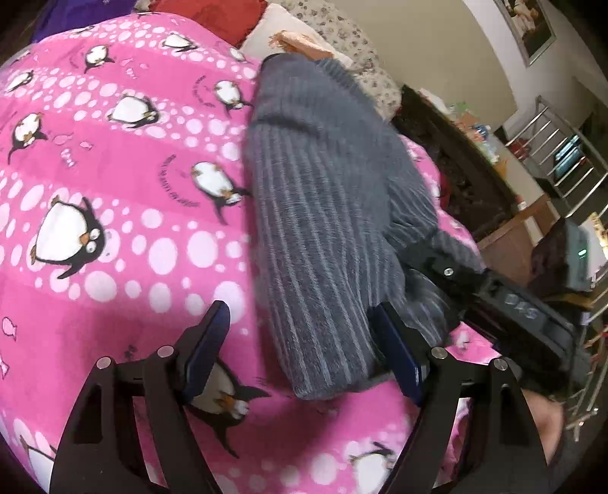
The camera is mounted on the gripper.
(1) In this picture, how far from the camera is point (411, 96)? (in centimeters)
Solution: 104 cm.
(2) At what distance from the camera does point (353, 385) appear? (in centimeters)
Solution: 10 cm.
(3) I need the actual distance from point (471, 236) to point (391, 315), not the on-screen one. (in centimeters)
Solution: 89 cm.
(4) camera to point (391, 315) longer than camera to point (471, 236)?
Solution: No.
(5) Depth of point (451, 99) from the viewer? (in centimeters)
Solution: 114 cm.
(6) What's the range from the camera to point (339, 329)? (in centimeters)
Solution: 10 cm.
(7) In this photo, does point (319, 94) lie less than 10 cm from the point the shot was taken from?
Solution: No.
